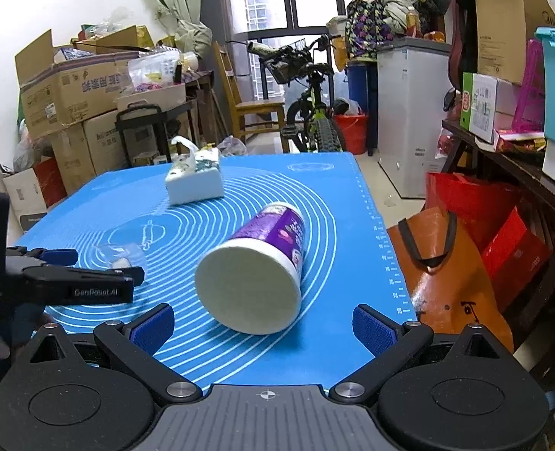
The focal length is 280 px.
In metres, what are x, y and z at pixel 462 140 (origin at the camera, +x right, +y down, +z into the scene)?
(0.697, -0.330, 0.881)

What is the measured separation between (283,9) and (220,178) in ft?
9.65

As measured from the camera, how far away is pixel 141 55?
3.234ft

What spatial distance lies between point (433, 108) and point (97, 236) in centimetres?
135.5

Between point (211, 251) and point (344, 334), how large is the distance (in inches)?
4.78

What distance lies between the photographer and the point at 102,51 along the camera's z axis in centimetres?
89.5

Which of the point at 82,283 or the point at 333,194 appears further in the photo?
the point at 333,194

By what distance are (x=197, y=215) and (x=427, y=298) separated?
1.499 feet

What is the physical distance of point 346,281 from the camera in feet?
0.87

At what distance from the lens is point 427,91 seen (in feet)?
3.52

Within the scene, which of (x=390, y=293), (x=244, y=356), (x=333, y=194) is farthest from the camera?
(x=333, y=194)

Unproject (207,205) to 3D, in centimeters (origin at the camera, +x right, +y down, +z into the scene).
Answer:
(-10.8, -3.2, 43.7)

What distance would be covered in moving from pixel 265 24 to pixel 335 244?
120.77 inches

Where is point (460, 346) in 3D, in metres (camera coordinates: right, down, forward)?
(0.057, 0.036, 0.069)

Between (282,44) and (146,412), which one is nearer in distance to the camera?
(146,412)

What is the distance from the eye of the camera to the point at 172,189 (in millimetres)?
433

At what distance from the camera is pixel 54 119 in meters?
0.68

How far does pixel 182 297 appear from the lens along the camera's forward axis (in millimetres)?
262

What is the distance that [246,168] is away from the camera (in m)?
0.58

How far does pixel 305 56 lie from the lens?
1.28m

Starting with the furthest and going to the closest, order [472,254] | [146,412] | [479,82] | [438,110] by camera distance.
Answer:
[438,110] > [479,82] > [472,254] > [146,412]

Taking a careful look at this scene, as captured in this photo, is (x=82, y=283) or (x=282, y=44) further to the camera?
(x=282, y=44)

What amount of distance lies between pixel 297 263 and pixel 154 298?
153 mm
